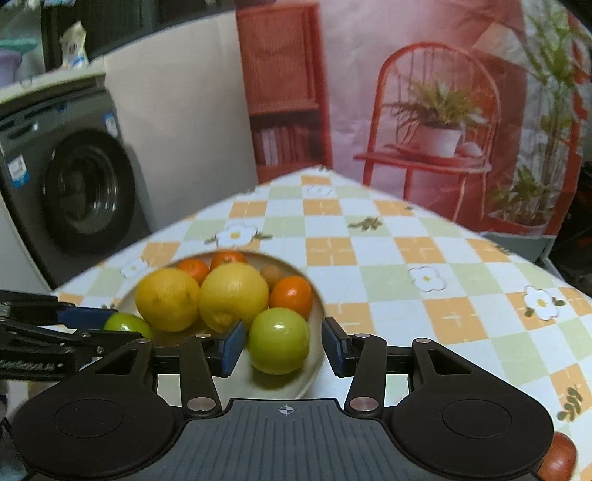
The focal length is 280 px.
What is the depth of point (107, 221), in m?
0.911
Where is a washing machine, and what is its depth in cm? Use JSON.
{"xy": [70, 199], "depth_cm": 85.5}
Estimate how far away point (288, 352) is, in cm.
17.1
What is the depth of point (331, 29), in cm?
49.4
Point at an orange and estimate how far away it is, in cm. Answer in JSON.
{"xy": [292, 296], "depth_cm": 21.5}
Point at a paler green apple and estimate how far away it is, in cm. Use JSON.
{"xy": [279, 346], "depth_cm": 17.1}
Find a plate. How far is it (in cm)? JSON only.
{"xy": [315, 296], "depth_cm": 22.6}
